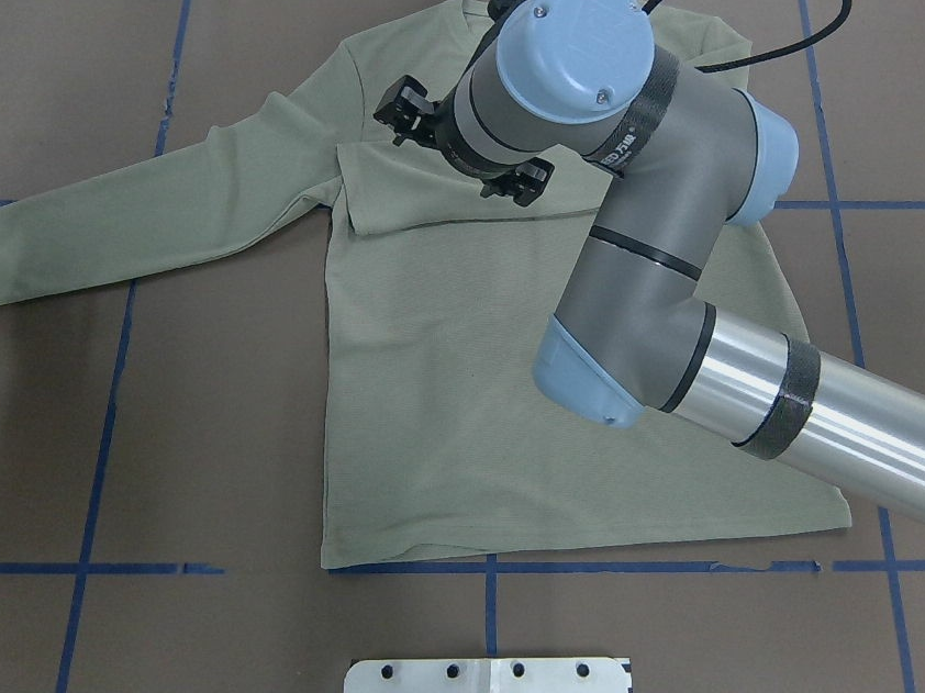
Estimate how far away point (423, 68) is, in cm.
96.3
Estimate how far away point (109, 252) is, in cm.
86.8
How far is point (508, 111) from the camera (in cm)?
45.6
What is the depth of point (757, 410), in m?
0.458
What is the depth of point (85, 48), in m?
0.973
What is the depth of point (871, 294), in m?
0.863
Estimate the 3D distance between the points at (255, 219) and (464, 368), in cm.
30.2
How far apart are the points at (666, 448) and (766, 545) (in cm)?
13.4
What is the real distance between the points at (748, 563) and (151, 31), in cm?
94.7
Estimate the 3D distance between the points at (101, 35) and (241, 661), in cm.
77.1
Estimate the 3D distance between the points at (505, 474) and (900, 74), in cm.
70.5
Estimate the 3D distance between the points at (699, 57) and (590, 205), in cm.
25.3
